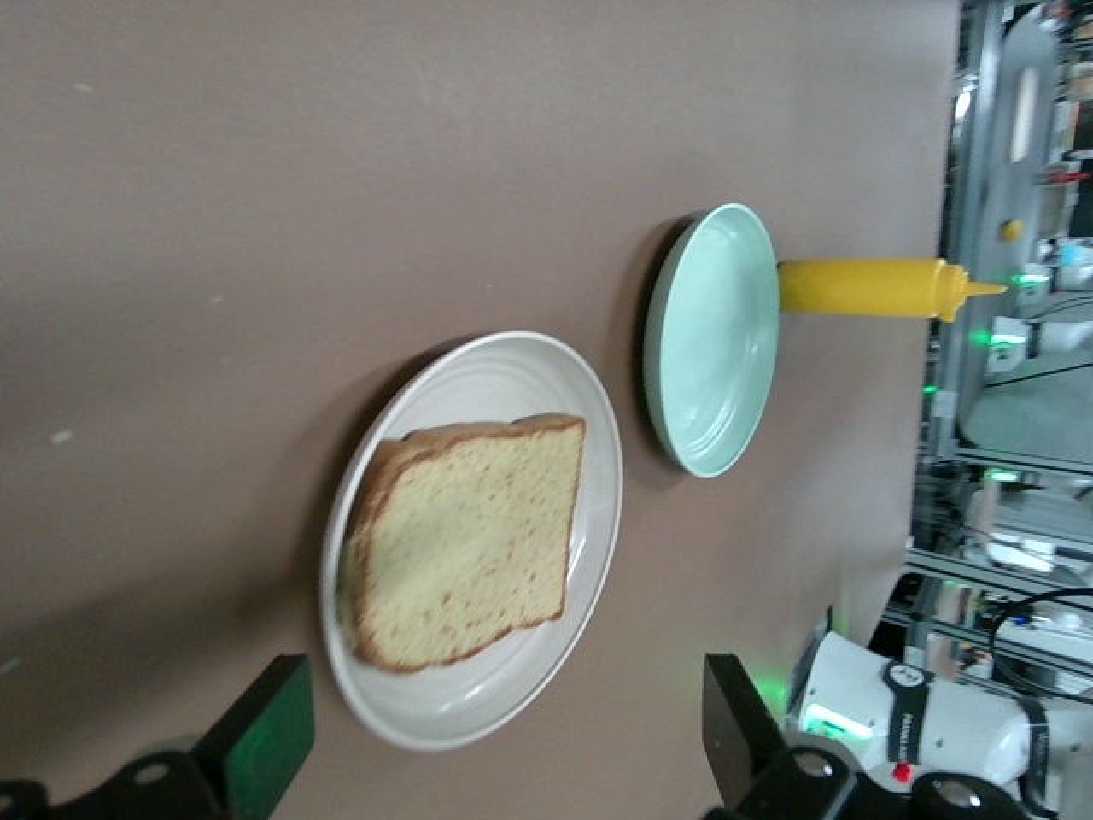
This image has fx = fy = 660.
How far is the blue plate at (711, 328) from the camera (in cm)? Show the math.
Real size ≈ 19.9 cm
Edge pixels: (691, 471), (732, 204)
Size in the image = √((732 - 691)² + (471 - 204)²) = 270 px
Depth = focal length · real size / size in the image = 660 · 19.9 / 270 = 48.6 cm
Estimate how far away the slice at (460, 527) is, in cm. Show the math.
Real size ≈ 11.3 cm
Edge pixels: (444, 663), (473, 424)
Size in the image = √((473 - 444)² + (663 - 424)²) = 241 px
Depth = focal length · real size / size in the image = 660 · 11.3 / 241 = 30.9 cm
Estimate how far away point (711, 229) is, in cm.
48.8
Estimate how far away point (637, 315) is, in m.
0.447
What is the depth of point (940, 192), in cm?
127.6
